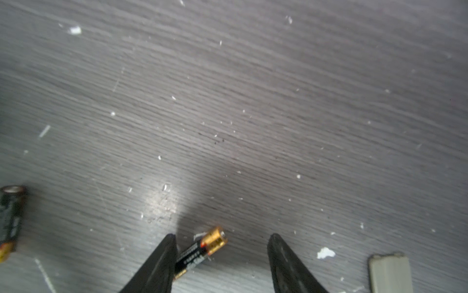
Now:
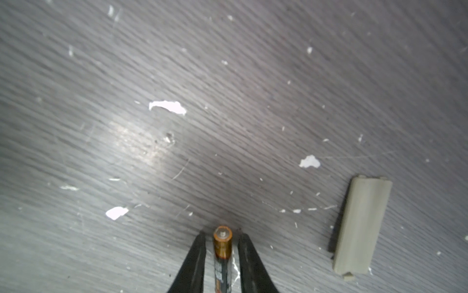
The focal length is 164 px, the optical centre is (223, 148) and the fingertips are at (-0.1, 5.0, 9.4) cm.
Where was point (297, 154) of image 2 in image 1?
[312, 249]
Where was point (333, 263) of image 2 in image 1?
out of view
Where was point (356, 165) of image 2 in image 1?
[367, 248]
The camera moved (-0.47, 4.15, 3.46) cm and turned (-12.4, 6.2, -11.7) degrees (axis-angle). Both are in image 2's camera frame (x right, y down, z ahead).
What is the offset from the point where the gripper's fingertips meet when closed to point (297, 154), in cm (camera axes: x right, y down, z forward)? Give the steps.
Match in image 1: (312, 249)
Lens distortion: small, but non-square pixels can throw off triangulation
Depth by eye ≈ 8.4 cm
Right of the camera = (x − centre x) × depth ÷ focal length = (297 − 223) × 8.4 ÷ 164 = 3.8 cm
Down from the camera = (y − centre y) × depth ÷ focal length = (154 − 148) × 8.4 ÷ 164 = 0.3 cm
From the fingertips = (right, down, depth) − fingertips = (3.8, 0.3, 8.4) − (-0.1, 5.0, 9.4) = (3.9, -4.7, -1.0) cm
Between the fingers? no
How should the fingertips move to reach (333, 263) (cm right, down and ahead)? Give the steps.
Match in image 1: out of view, so can't triangulate
Depth by eye ≈ 10.1 cm
Right of the camera ≈ 6.8 cm
Down from the camera ≈ 6.6 cm
From the fingertips = (right, down, depth) − fingertips = (6.8, 6.6, 10.1) − (-0.1, 5.0, 9.4) = (6.9, 1.6, 0.7) cm
Between the fingers? no
